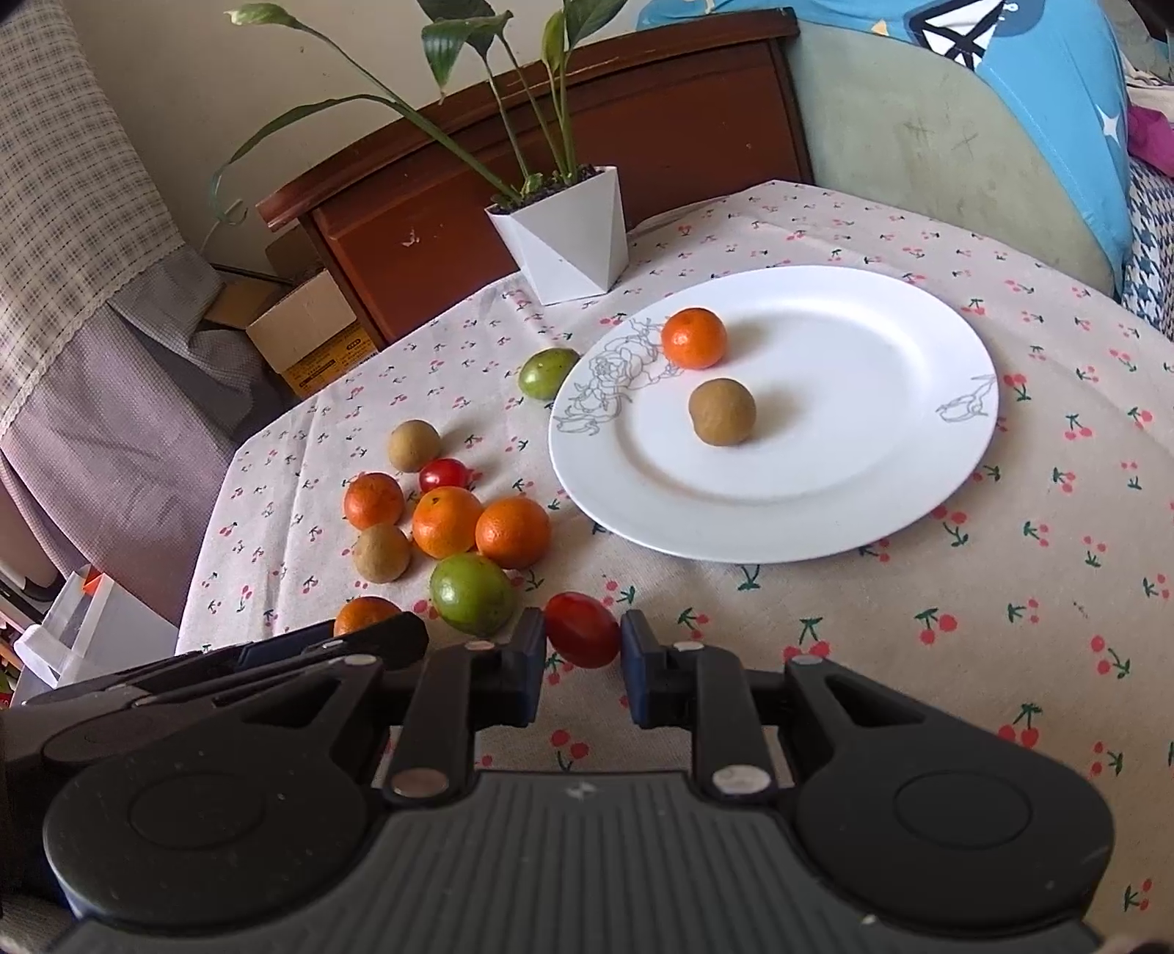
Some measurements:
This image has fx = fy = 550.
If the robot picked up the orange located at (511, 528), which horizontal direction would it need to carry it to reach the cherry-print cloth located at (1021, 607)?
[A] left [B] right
B
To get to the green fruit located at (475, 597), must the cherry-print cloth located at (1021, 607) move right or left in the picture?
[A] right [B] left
B
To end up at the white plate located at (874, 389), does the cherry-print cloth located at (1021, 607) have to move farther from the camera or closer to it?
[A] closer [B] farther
B
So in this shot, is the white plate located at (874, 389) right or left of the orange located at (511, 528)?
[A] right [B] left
A
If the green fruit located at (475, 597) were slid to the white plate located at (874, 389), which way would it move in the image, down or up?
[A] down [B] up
B
